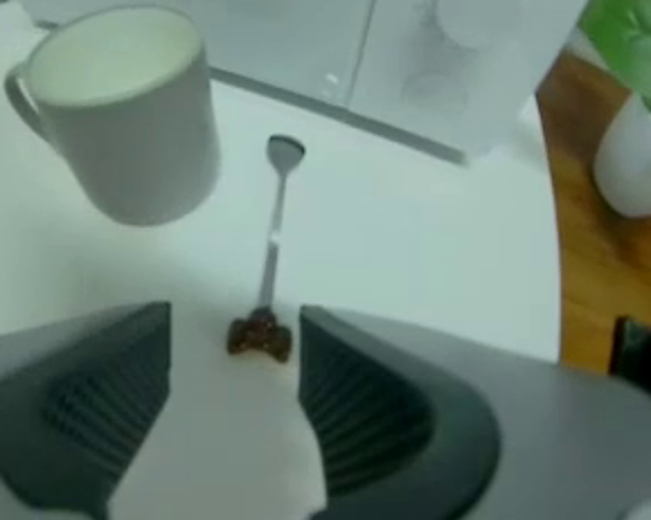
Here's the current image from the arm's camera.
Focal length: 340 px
Tell me the distance from the viewpoint to the spoon @ (273, 239).
A: 719mm B: 362mm C: 183mm
Answer: C
For the point at (212, 327) and the mug @ (120, 118), whose distance to the camera is larger?
A: the mug @ (120, 118) B: the point at (212, 327)
Answer: B
How far is the point at (433, 115) from where the picture was taken?
A: 101mm B: 193mm C: 53mm
Answer: B
How far does the point at (440, 253) lie from the point of view of this shot?
A: 60mm B: 110mm C: 198mm
Answer: C
Tell which is farther away: the point at (366, 435) or the point at (233, 142).
A: the point at (233, 142) B: the point at (366, 435)
Answer: A
How far away does the point at (149, 241) sit from the point where this was shot?
A: 59mm B: 100mm C: 167mm
Answer: C
